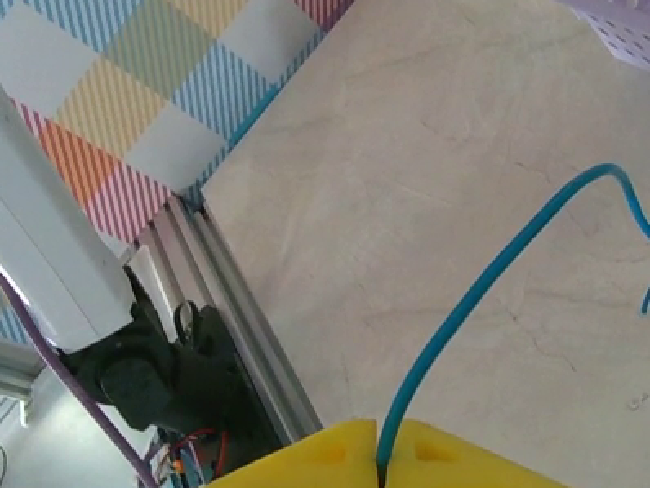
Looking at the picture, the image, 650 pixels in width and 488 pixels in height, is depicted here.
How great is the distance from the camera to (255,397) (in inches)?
20.43

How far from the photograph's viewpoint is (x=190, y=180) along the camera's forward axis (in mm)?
784

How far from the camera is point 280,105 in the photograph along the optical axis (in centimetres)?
70.2

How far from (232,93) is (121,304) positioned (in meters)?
0.38

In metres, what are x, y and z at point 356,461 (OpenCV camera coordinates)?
(0.004, 0.026, 0.079)

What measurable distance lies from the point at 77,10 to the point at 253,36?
183mm

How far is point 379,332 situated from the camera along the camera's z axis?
0.46 meters

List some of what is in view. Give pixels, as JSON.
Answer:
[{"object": "cable", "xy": [480, 284]}]

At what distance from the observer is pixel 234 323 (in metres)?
0.58

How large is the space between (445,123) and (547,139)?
100 millimetres

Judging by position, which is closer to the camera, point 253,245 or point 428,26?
point 428,26

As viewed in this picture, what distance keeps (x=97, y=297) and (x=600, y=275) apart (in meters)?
0.31

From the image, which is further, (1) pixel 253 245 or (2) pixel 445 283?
(1) pixel 253 245

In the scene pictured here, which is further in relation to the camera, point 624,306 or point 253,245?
point 253,245

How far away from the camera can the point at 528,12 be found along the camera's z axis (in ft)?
1.62

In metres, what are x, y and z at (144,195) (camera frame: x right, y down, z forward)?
(-0.211, -0.059, 0.770)

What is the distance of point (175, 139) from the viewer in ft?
2.46

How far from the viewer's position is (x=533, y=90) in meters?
0.46
